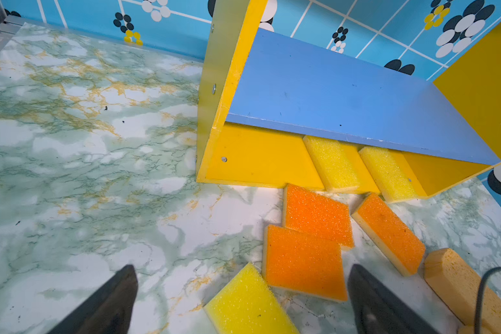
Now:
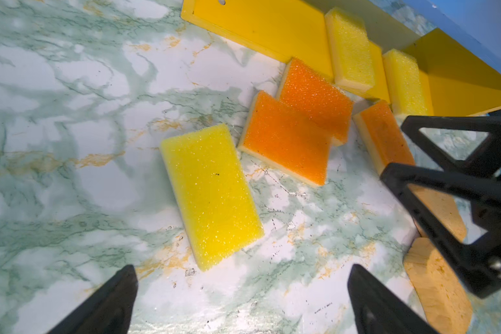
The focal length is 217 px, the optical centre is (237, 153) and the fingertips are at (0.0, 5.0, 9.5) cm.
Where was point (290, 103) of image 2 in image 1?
[295, 227]
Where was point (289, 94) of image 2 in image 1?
[292, 219]
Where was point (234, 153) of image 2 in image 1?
[266, 289]
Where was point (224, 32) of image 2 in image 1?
[230, 182]
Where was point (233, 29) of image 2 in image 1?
[237, 177]
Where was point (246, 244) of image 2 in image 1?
out of view
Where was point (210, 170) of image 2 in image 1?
[252, 314]
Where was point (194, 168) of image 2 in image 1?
[238, 317]
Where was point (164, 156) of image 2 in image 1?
[210, 316]
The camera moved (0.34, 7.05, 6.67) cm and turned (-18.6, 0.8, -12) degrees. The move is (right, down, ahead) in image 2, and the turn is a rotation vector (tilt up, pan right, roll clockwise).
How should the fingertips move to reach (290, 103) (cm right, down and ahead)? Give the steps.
Match in image 1: (295, 227)
Lens distortion: small, but non-square pixels can throw off triangulation
Depth by eye ≈ 27.8 cm
Right of the camera ≈ 6.6 cm
Down from the camera ≈ -6.0 cm
Offset = (right, down, depth) - fingertips = (6.6, -6.0, 27.8) - (0.0, 5.0, 9.5) = (6.6, -11.0, 18.3) cm
Would the fingertips close on that exact spot? no
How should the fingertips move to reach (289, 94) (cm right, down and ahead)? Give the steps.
Match in image 1: (292, 219)
Lens distortion: small, but non-square pixels can throw off triangulation
Depth by eye ≈ 28.0 cm
Right of the camera ≈ 6.6 cm
Down from the camera ≈ -7.2 cm
Offset = (right, down, depth) - fingertips = (6.6, -7.2, 28.0) - (0.0, 5.0, 9.5) = (6.6, -12.2, 18.5) cm
Would the fingertips close on that exact spot? no
